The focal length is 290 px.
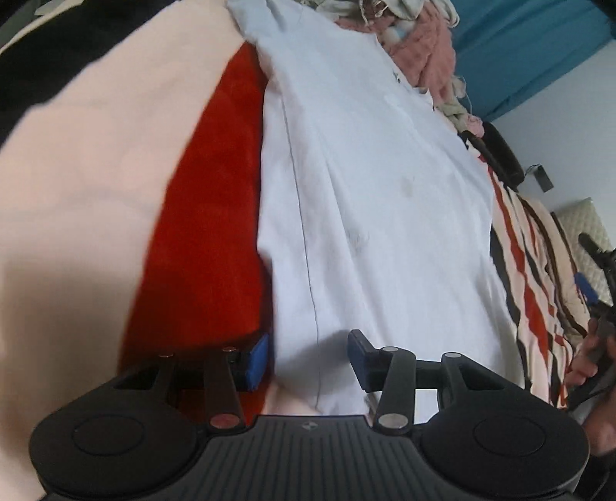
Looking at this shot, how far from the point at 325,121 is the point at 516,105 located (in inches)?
92.70

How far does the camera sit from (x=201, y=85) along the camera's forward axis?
0.197 m

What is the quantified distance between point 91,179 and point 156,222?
49mm

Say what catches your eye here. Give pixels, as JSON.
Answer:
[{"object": "white T-shirt", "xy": [385, 200]}]

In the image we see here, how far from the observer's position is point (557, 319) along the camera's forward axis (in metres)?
0.903

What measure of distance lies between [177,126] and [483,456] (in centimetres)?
23.0

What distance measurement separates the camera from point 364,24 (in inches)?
34.38

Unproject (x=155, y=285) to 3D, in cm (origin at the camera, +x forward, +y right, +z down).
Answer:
(13.2, -8.0, 0.8)

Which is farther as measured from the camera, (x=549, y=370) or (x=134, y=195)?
(x=549, y=370)

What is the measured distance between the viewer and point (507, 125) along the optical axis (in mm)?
1656

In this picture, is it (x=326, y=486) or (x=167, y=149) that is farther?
(x=167, y=149)

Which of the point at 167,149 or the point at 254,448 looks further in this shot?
the point at 167,149

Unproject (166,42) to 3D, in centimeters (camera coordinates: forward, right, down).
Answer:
(18.4, -14.1, -22.0)

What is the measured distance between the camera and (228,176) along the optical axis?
180 millimetres

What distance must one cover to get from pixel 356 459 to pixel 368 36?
72.9 cm

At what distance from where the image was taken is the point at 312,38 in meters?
0.359

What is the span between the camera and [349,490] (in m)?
0.043

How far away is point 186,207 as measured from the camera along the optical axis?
155 millimetres
